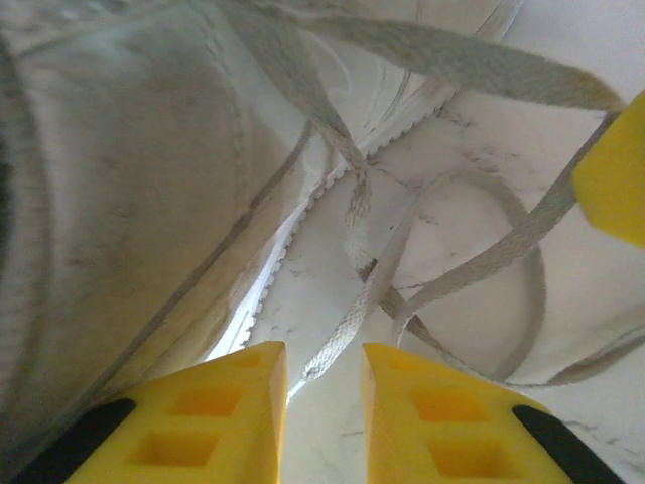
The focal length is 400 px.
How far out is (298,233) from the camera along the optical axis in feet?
0.45

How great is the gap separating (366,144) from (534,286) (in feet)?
0.24

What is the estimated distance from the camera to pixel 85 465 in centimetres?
5.1

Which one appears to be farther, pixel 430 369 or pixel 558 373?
pixel 558 373

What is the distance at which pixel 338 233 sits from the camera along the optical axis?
0.14 meters

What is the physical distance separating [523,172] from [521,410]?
0.315 feet

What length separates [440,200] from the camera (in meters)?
0.14

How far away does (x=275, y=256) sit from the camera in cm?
13.3

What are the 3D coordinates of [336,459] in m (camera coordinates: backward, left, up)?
(-0.119, -0.005, -0.066)

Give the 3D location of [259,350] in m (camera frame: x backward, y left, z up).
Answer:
(-0.085, 0.013, -0.024)

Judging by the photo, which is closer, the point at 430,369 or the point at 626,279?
the point at 430,369

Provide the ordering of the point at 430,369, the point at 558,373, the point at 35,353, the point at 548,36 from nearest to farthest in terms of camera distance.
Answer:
the point at 35,353, the point at 430,369, the point at 558,373, the point at 548,36

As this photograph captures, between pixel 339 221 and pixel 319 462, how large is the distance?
76 mm

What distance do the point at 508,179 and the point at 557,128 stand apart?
27 mm

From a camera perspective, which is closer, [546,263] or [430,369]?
[430,369]

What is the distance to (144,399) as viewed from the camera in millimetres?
65

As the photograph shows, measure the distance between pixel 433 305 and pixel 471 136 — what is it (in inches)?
2.43

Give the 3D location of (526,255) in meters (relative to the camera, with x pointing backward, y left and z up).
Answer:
(-0.127, -0.067, -0.005)

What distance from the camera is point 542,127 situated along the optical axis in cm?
13.8

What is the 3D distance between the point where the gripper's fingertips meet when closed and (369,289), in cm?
3.8

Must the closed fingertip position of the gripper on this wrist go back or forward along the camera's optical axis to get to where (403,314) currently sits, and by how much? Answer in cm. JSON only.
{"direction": "forward", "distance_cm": 3.2}

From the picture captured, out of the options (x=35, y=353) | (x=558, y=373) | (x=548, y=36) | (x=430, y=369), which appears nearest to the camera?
(x=35, y=353)

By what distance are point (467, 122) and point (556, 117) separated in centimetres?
3.1

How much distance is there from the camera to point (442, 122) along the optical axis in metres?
0.14

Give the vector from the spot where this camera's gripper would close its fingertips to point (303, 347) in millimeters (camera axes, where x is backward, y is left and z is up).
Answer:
(-33, 7, -5)

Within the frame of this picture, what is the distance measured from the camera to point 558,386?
11.8 cm

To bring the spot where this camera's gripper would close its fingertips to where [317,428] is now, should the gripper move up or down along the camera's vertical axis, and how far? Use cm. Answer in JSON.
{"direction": "down", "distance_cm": 2.8}
